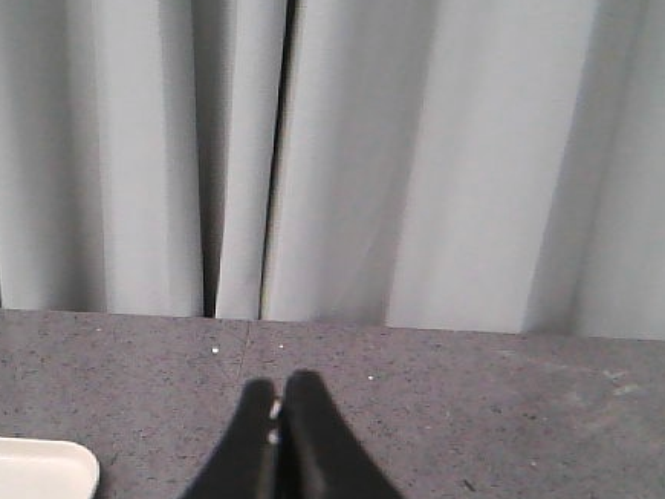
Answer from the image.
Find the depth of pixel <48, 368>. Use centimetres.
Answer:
60.4
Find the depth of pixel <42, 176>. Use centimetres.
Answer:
63.7
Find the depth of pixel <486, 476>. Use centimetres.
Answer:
53.0
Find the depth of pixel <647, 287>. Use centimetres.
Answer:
70.1
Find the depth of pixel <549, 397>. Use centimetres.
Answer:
61.3
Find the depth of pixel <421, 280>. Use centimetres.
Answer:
70.9
